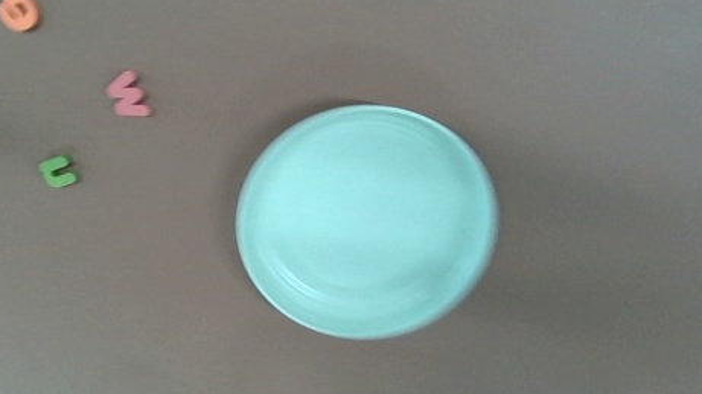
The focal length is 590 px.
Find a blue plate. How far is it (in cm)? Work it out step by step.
Location: (366, 212)
Endpoints: (236, 222), (497, 222)
Span in pixels = 497 - 236 = 261 px
Actual span ≈ 20.1 cm
Depth = focal length × actual span / span in pixels = 590 × 20.1 / 261 = 45.4 cm
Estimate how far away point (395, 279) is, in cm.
49.6
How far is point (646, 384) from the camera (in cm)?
53.3
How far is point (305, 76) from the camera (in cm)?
43.9
